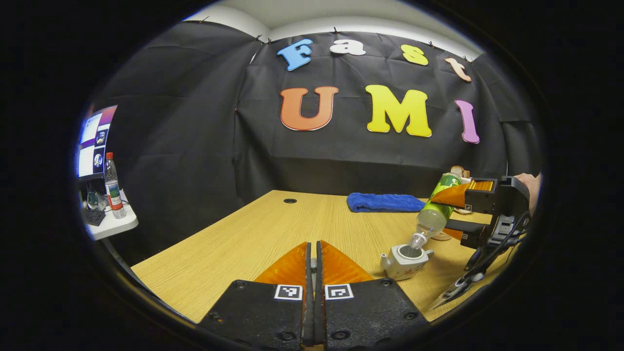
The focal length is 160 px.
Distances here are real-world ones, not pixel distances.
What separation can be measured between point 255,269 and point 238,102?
917mm

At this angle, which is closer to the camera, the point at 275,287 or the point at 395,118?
the point at 275,287

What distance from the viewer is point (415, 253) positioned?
0.174 m

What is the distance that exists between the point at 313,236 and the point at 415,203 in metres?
0.445

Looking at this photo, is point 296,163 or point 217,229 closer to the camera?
point 217,229

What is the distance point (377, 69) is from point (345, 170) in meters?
0.693

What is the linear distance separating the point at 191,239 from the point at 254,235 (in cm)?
15.8

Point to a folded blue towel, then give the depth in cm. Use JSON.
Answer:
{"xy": [384, 203], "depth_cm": 52.9}

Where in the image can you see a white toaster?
(467, 180)

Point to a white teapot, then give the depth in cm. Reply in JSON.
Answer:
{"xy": [406, 257], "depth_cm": 16.8}

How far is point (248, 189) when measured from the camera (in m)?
0.836

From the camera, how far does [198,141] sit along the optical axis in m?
0.568

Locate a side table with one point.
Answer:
(114, 224)

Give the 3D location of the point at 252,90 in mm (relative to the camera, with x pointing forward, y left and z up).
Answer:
(718, 345, 581)

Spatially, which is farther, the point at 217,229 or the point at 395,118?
the point at 395,118

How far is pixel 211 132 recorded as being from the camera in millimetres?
624

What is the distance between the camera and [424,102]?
1.816 feet

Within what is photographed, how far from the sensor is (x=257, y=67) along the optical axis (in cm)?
69.7

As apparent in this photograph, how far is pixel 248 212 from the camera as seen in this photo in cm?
46.6

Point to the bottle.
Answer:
(435, 208)

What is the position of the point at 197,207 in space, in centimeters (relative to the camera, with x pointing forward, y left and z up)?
(59.3, 55.4, -15.4)

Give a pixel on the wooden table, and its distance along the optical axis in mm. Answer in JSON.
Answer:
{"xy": [273, 234], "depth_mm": 349}

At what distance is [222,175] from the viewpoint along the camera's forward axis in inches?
28.40
